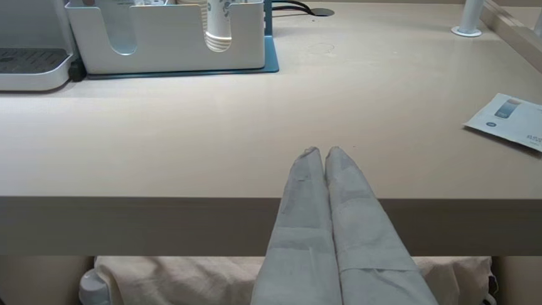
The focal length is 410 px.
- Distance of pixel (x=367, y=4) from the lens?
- Around 37.5 inches.
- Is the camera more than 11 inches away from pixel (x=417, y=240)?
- yes
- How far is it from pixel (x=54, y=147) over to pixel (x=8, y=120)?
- I'd say 4.1 inches.
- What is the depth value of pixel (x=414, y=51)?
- Around 28.7 inches.
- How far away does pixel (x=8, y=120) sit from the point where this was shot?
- The depth is 21.7 inches.
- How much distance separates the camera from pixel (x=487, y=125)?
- 20.3 inches.
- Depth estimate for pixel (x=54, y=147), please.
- Pixel (x=54, y=147) sits about 19.7 inches away.
